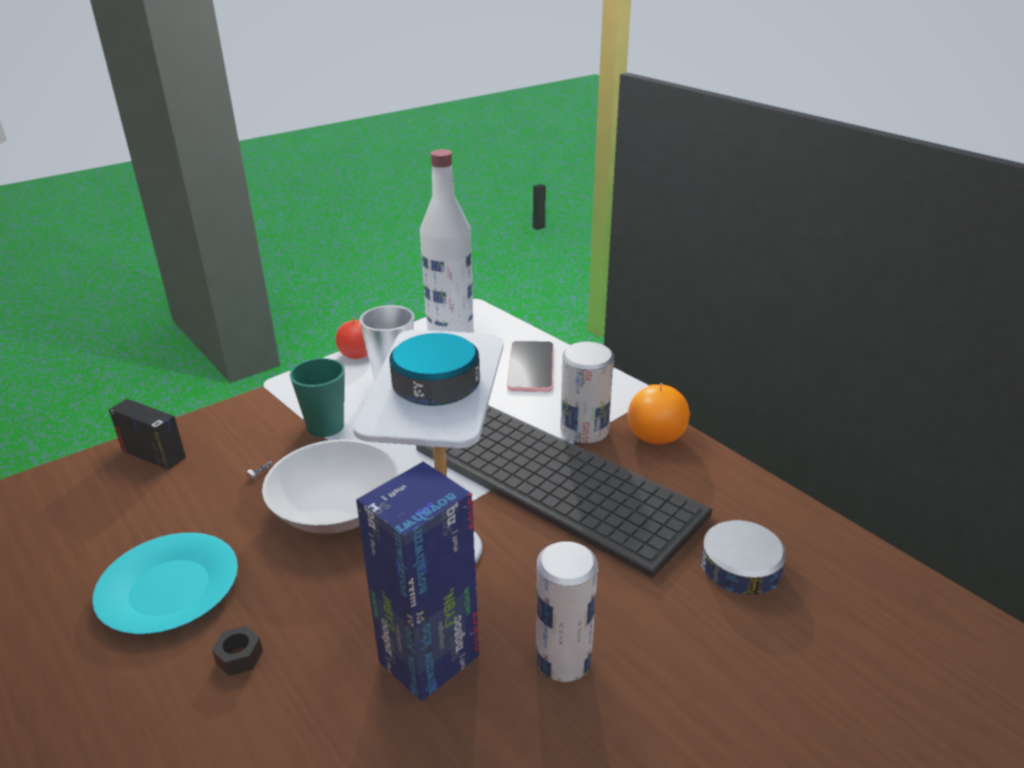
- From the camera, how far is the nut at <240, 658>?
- 30.3 inches
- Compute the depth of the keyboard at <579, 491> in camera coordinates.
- 38.3 inches
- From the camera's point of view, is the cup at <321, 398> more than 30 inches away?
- yes
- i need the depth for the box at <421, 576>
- 26.7 inches
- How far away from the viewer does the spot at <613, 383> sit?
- 47.6 inches
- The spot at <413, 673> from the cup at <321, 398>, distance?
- 17.0 inches
